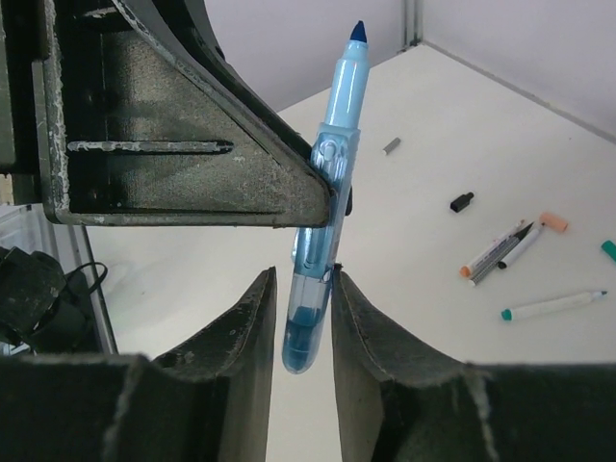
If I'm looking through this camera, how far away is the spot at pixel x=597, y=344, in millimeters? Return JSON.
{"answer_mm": 408}
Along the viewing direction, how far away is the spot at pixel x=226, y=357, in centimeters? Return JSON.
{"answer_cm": 7.6}
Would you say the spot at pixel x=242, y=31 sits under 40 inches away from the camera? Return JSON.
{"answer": true}
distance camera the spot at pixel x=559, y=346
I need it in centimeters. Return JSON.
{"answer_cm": 41.2}
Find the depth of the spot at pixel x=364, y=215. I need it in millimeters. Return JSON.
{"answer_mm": 565}
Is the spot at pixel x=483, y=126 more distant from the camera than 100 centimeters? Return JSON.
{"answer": false}
